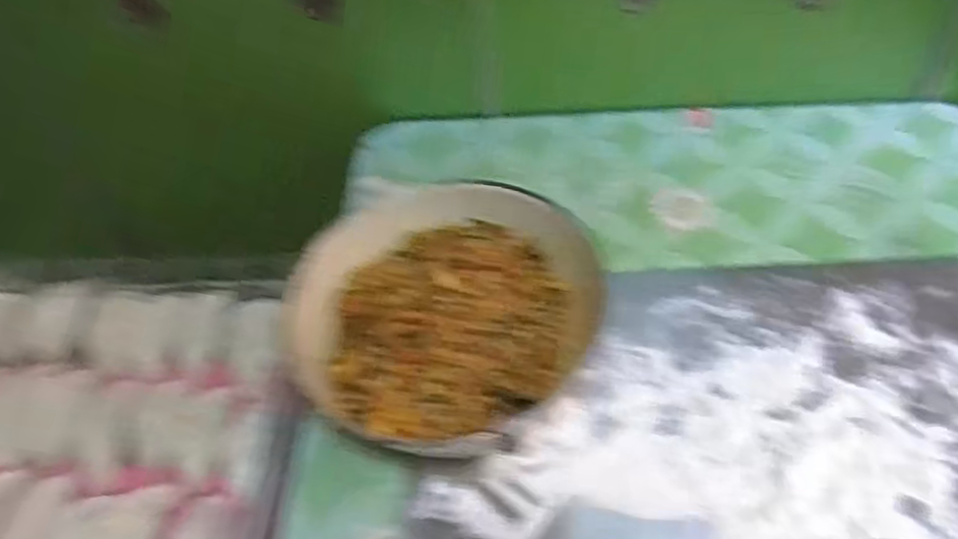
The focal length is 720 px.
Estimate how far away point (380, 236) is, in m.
0.461
